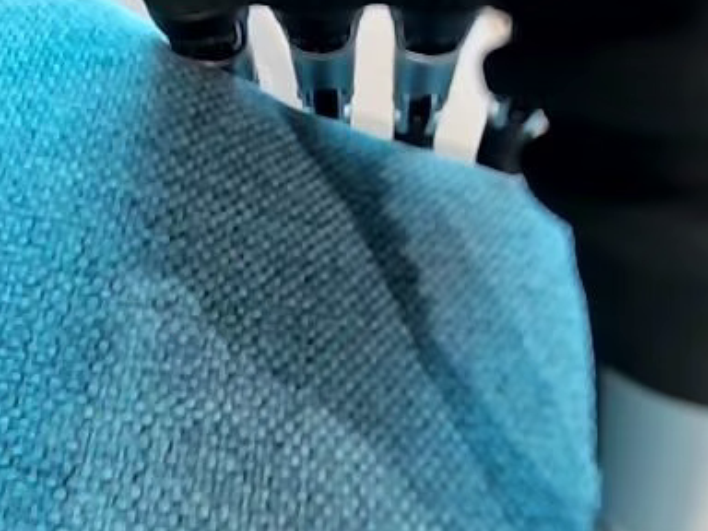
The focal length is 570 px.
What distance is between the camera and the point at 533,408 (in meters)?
0.115

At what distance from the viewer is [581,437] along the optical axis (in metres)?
0.112

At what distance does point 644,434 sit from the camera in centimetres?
6.6

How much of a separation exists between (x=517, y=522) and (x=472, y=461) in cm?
1.4

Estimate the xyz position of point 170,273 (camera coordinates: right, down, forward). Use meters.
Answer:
(-0.035, 0.002, 0.115)

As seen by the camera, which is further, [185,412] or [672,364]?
[185,412]

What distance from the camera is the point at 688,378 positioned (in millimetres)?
59

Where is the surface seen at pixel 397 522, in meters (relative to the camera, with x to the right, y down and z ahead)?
(0.008, 0.047, 0.105)

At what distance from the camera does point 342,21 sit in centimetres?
12.5

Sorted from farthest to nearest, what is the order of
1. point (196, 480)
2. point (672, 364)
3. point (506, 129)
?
point (506, 129) > point (196, 480) > point (672, 364)

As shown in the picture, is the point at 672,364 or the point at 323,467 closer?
the point at 672,364

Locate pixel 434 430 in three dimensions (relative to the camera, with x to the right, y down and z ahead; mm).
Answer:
(16, 33, 112)

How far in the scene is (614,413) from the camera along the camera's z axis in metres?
0.069

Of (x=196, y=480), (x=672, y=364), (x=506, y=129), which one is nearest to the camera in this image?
(x=672, y=364)

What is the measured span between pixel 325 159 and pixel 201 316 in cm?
4.3

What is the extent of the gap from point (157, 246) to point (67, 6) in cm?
6.0

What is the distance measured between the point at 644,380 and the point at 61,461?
0.090m

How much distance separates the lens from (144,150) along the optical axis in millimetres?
126

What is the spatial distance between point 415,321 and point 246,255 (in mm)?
37

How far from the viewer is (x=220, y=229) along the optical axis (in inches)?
4.77

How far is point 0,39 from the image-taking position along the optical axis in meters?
0.131

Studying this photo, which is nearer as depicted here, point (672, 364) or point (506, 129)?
point (672, 364)

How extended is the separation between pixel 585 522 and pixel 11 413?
10.3 centimetres
